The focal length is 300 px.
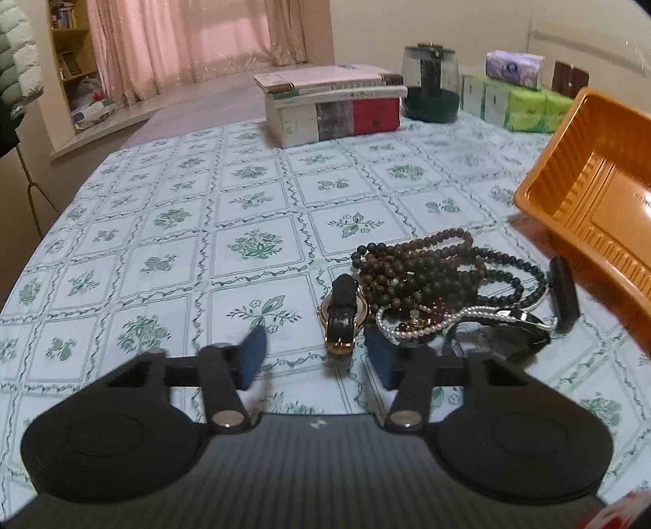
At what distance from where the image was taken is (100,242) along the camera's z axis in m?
0.300

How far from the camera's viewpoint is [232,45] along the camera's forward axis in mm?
1507

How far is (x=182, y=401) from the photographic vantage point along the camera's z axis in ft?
0.526

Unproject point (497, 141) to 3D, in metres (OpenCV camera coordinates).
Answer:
(0.302, -0.196, 0.420)

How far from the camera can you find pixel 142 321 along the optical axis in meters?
0.211

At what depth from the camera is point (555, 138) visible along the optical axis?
0.805 feet

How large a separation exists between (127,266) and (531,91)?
2.492 ft

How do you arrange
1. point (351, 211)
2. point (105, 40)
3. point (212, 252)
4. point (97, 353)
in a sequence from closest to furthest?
point (97, 353), point (212, 252), point (351, 211), point (105, 40)

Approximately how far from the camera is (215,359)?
8.6 cm

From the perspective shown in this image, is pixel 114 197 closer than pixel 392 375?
No

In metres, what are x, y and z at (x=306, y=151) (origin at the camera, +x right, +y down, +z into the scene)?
(-0.018, -0.159, 0.436)

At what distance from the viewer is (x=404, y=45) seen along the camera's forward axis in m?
1.094

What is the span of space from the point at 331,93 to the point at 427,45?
236 millimetres

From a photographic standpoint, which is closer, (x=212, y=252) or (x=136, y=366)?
(x=136, y=366)

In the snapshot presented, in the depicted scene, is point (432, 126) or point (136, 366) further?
point (432, 126)

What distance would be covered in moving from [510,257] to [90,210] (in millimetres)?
534

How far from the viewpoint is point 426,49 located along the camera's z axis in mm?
429

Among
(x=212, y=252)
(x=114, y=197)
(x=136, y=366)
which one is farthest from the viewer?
(x=114, y=197)

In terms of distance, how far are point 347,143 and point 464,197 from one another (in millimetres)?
215

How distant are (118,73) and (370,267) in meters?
2.097

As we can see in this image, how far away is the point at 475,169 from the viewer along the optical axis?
1.155ft

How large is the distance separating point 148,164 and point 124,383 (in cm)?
51.6

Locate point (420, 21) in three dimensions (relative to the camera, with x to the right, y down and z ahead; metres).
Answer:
(0.469, -1.084, 1.023)
